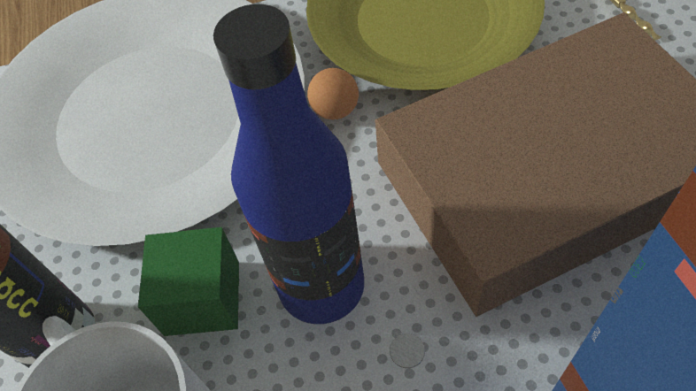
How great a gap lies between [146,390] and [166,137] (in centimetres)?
20.4

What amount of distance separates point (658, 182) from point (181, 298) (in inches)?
11.86

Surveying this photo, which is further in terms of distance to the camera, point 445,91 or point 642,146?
point 445,91

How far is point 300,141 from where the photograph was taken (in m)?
0.29

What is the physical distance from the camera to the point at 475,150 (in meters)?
0.43

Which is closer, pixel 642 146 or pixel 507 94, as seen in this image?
pixel 642 146

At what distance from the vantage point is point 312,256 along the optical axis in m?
0.35

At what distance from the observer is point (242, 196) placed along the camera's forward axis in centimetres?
32.1

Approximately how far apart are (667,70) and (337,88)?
0.23m

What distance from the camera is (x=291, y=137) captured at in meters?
0.29

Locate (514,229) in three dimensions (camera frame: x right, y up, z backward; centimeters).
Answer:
(10.1, -2.1, -39.9)

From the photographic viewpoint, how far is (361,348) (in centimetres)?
42.1

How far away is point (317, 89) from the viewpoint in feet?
1.63

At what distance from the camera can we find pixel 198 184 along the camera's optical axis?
0.49m

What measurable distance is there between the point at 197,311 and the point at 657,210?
29.8 cm

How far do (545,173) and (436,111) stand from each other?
0.09 m

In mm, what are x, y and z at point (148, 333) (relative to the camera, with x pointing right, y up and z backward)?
(-104, -72, -339)

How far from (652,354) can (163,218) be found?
33.0 centimetres

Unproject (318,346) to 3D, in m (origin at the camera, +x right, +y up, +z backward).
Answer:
(-0.019, -0.098, -0.425)

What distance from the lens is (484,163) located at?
16.79 inches
